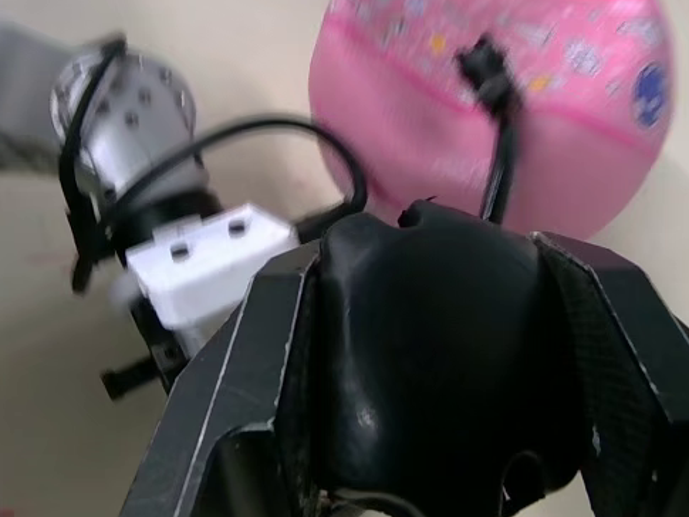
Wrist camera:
Operator: Give the depth of the black T-handle at (x=443, y=355) relative to the camera. Answer in cm. Return JSON.
Robot: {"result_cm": 7.2}
Operator: Please tell me the depth of the spot at pixel (x=124, y=175) as seen from the camera. Answer in cm. Return JSON.
Robot: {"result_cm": 23.3}
Operator: Need depth of the spot at pixel (x=375, y=497) from the camera. Answer in cm. Return JSON.
Robot: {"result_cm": 6.7}
Operator: Does the spot at pixel (x=112, y=51) fall at a range of less than 50 centimetres from the camera? Return JSON.
Robot: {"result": true}
